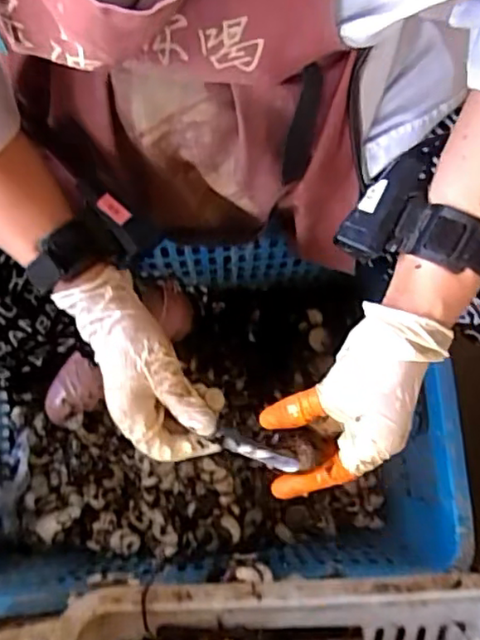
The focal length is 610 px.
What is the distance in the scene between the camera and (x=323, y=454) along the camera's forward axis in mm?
418

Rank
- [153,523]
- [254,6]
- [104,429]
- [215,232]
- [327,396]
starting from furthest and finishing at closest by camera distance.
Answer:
[104,429]
[153,523]
[215,232]
[327,396]
[254,6]

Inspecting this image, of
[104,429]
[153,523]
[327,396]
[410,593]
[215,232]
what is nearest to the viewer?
[327,396]

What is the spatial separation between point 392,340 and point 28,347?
0.34 metres

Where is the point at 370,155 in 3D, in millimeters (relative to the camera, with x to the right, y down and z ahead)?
(106, -134, 503)

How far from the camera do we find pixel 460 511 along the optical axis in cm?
52.6

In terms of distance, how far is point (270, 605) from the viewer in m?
0.46

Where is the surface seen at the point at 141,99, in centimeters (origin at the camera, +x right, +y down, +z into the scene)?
(-7.0, -15.5, 42.5)

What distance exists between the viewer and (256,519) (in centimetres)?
66.1

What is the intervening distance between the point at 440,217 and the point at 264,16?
0.518ft

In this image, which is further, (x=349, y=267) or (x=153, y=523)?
(x=153, y=523)

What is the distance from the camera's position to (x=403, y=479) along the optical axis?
67.5cm

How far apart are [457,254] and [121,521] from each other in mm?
500

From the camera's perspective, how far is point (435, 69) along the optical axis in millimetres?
503

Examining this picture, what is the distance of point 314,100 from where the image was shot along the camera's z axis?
45.0cm

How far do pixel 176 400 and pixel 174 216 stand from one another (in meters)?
0.17

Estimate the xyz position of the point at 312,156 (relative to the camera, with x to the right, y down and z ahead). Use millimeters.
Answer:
(56, -127, 476)

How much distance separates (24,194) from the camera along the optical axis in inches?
15.97

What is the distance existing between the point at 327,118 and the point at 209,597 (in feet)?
1.22

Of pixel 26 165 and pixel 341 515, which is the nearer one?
pixel 26 165

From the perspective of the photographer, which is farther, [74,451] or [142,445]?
[74,451]

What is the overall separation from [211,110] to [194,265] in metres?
0.25

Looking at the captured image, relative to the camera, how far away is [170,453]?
42.8 centimetres
